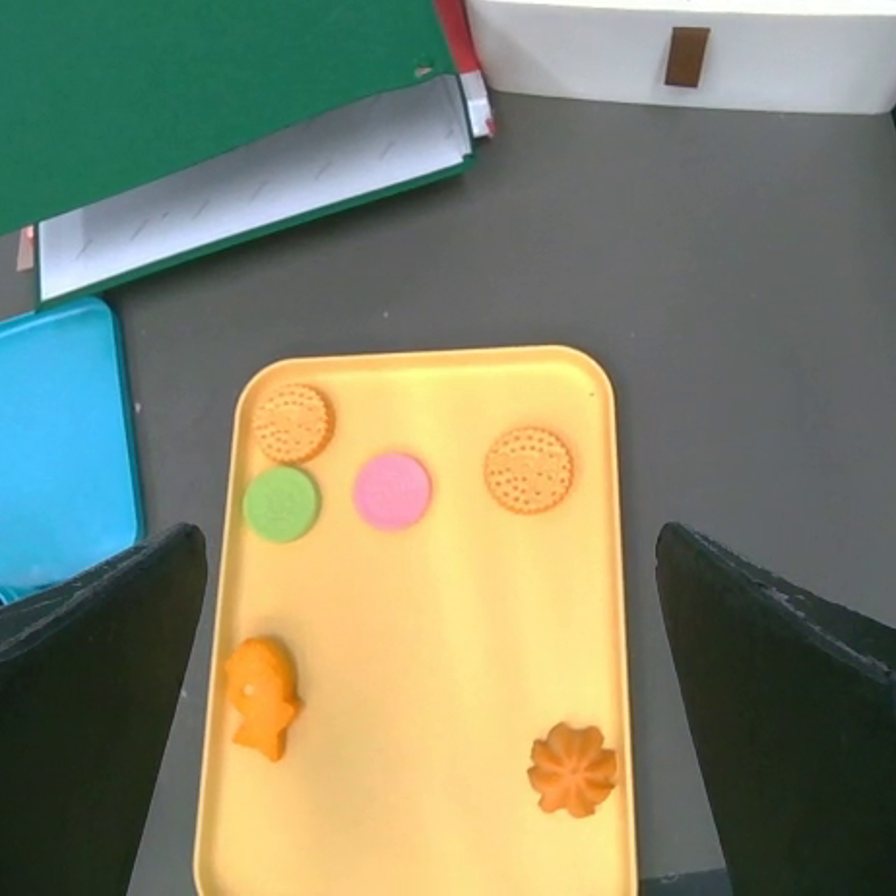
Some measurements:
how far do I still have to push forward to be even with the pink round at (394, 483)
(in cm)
Around 17.7cm forward.
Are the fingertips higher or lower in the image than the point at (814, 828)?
In the image, the fingertips appear higher than the point at (814, 828).
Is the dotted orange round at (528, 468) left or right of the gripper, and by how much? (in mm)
That's 49mm right.
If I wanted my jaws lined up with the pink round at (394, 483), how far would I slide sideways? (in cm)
Looks like 2.6cm left.
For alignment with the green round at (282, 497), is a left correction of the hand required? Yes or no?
yes
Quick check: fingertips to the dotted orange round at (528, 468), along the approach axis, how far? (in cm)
The dotted orange round at (528, 468) is 17.8cm ahead.
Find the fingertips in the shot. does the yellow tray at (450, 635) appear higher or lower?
The yellow tray at (450, 635) is lower in the shot.
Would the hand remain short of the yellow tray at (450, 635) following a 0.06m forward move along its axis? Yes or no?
yes
